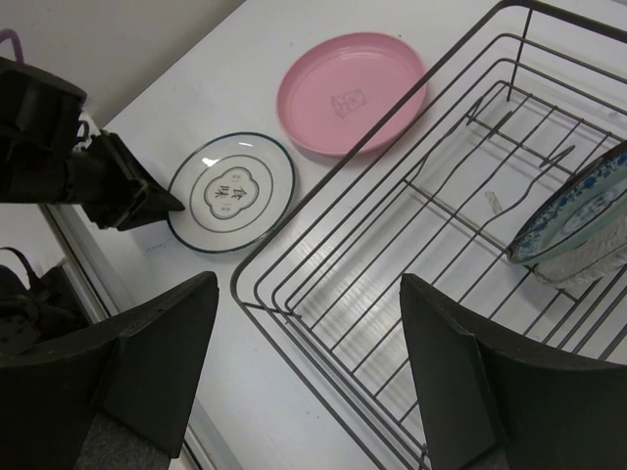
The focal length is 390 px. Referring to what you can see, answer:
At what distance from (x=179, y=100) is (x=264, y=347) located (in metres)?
0.417

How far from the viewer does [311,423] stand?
14.97 inches

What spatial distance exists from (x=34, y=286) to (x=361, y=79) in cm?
52.6

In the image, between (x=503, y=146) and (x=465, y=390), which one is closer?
(x=465, y=390)

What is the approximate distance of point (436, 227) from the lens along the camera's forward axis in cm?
42.4

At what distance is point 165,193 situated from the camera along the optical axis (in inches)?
18.94

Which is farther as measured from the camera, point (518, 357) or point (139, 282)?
point (139, 282)

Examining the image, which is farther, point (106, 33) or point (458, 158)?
point (106, 33)

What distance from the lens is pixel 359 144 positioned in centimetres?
38.8

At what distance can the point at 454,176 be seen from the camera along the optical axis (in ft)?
1.449

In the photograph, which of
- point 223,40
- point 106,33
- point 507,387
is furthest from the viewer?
point 223,40

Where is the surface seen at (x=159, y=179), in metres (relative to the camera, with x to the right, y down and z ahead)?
(-0.236, -0.076, 0.554)

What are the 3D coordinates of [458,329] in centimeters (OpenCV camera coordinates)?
(3.2, 2.2, 8.8)

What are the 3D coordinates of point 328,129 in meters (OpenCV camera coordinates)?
(0.009, -0.134, 0.505)

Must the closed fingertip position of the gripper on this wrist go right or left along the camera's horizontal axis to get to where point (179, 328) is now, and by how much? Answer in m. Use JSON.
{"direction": "left", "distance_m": 0.035}

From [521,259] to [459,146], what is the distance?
0.574ft

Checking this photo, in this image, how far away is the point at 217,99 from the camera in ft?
1.920

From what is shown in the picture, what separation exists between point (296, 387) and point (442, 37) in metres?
0.484

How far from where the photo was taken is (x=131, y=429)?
0.275ft

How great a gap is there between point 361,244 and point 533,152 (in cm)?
21.8

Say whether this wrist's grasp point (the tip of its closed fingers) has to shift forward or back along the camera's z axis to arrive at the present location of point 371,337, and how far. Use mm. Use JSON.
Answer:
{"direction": "forward", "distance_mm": 248}

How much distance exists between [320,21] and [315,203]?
316mm

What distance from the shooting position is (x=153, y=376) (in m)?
0.094

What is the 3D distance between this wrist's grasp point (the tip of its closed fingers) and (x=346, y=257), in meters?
0.291

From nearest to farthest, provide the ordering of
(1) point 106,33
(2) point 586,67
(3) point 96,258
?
(2) point 586,67 → (3) point 96,258 → (1) point 106,33

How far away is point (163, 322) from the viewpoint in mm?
99

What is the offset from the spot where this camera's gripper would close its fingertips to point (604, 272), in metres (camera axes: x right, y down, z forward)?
(0.213, 0.011, 0.130)
